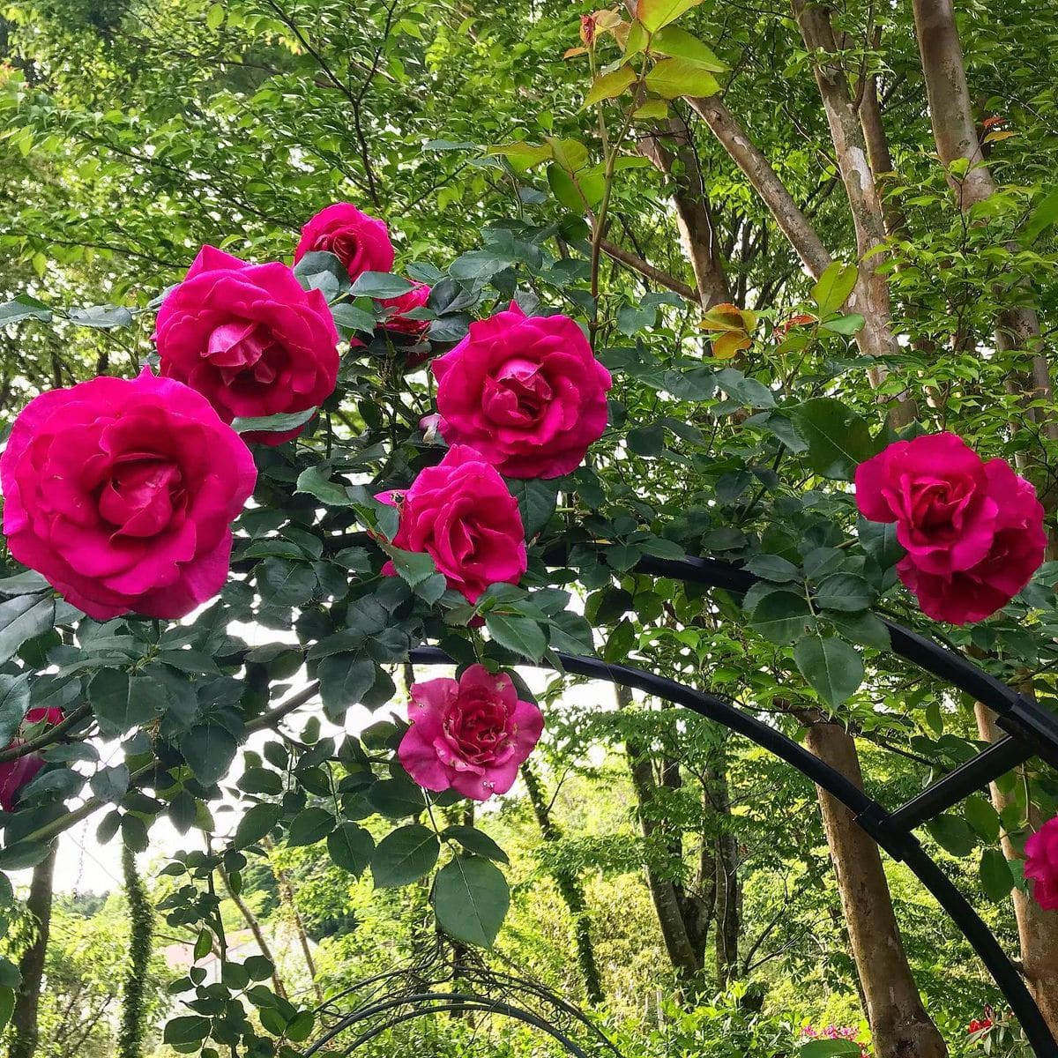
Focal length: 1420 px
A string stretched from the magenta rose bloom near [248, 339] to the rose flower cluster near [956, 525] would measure 50.0 cm.
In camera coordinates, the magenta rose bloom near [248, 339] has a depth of 90.4 cm.
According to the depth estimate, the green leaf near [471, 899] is 91.0 cm from the camera.
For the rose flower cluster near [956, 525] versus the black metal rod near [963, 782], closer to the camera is the rose flower cluster.
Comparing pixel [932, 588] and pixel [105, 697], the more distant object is pixel [932, 588].
